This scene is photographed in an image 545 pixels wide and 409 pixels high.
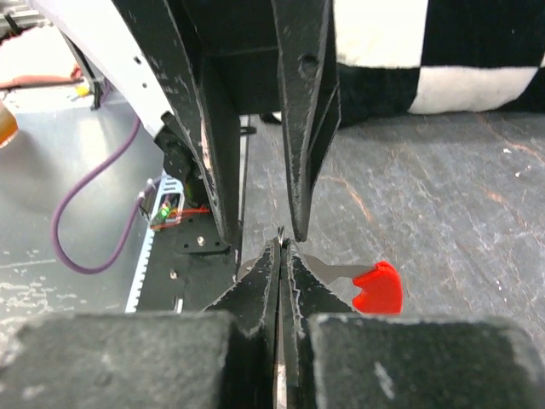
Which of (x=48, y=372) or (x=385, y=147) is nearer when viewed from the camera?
(x=48, y=372)

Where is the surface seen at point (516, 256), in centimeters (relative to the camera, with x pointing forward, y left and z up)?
(41.1, -28.1, -6.0)

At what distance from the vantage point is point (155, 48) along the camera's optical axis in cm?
14.6

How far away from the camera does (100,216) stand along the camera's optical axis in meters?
0.528

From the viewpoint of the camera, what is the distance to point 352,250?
1.456 ft

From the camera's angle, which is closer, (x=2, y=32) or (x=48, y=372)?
(x=48, y=372)

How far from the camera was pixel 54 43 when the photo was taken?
840mm

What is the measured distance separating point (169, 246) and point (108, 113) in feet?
1.149

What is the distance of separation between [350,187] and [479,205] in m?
0.167

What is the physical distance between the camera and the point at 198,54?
157mm

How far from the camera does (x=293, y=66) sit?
0.472ft

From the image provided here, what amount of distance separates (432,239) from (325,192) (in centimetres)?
15.1

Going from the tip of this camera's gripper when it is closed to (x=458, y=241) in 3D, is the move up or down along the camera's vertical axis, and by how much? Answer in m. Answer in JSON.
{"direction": "down", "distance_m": 0.027}

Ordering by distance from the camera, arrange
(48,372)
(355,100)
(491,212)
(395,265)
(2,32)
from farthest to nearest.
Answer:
(2,32) → (355,100) → (491,212) → (395,265) → (48,372)

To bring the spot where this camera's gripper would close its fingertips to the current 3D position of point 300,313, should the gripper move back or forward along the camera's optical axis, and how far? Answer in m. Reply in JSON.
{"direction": "back", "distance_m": 0.073}

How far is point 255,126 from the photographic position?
617 millimetres

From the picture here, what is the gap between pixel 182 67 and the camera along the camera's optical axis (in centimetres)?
15.0

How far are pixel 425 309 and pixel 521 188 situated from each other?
228 mm

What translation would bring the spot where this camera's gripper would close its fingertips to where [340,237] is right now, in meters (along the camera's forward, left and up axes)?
(0.308, -0.081, -0.024)

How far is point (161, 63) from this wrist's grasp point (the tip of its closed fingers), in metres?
0.088

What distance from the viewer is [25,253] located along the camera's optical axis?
499 mm

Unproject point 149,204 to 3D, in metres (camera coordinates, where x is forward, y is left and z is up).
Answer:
(0.532, 0.175, 0.001)

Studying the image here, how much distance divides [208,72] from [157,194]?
0.404 m

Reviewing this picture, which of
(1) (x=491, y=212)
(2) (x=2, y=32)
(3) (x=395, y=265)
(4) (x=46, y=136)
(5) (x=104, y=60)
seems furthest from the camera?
(2) (x=2, y=32)

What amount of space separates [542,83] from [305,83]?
0.491 metres

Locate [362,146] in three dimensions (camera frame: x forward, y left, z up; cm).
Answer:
(55.7, -13.7, 8.9)

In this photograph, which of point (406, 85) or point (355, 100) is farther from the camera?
point (355, 100)
